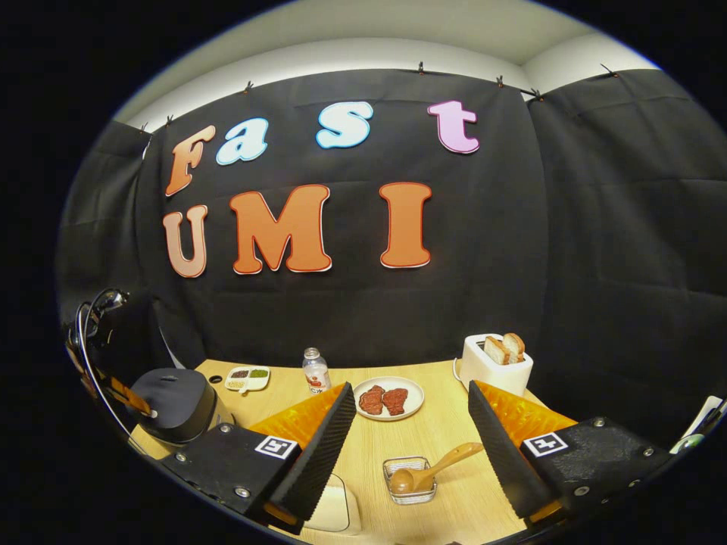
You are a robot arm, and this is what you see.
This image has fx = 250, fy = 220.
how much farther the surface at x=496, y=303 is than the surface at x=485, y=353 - 24.7 cm.
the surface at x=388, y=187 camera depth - 71.1 cm.
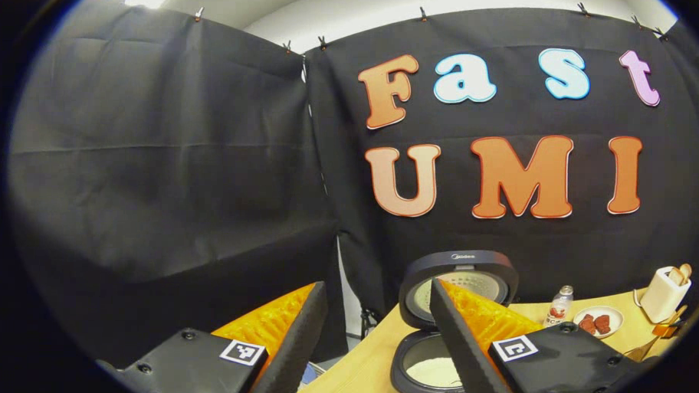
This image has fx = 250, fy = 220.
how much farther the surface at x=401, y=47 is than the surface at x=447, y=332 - 75.1 cm.
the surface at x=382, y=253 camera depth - 118.6 cm.
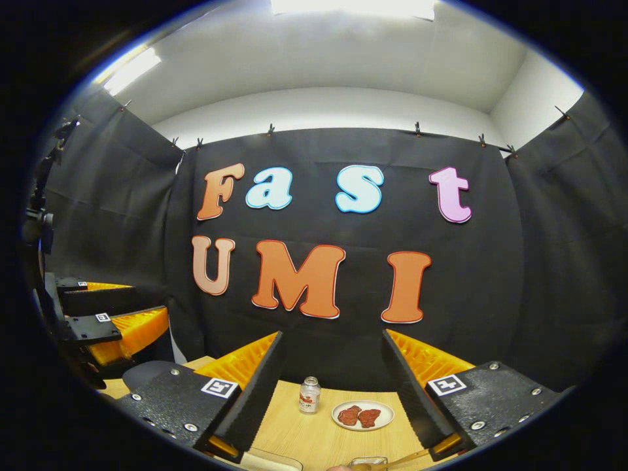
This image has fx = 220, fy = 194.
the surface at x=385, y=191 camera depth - 78.2 cm.
